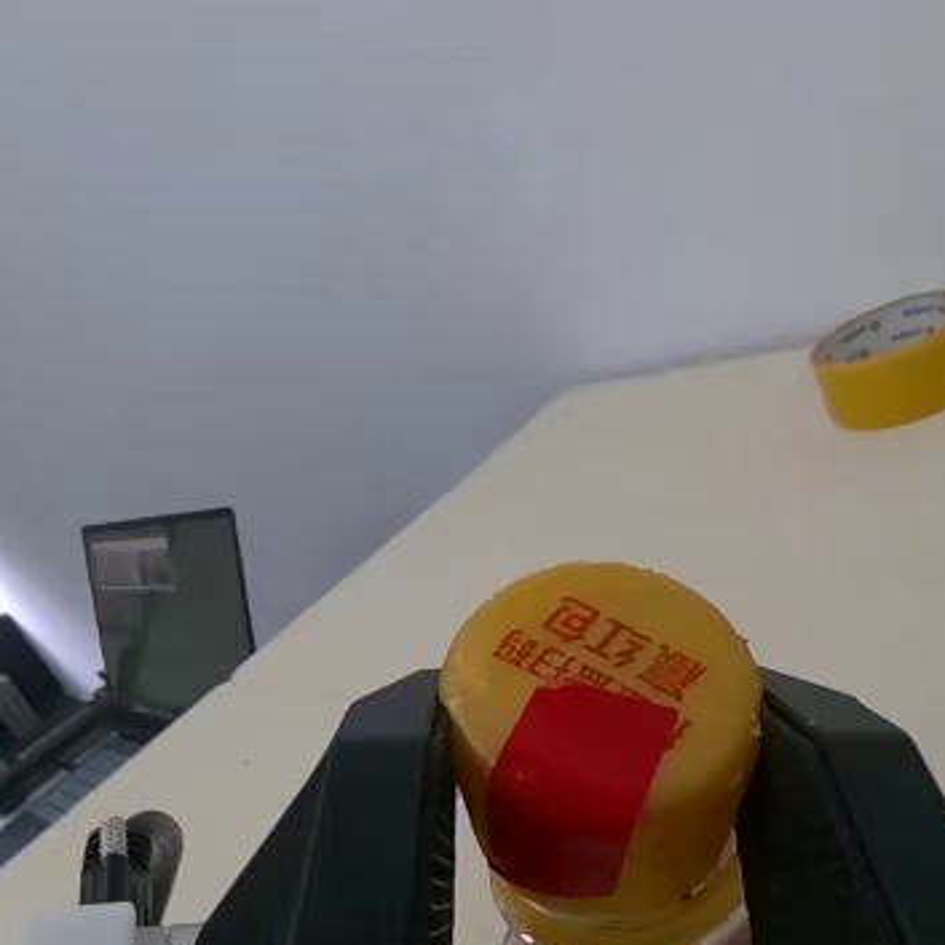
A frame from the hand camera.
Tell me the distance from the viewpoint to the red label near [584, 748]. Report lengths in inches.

3.2 inches

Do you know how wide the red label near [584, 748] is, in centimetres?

1.2 centimetres

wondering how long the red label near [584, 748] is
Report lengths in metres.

0.018 metres

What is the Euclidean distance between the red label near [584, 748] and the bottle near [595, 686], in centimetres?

0.6 centimetres

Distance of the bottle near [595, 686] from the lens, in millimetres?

86 millimetres

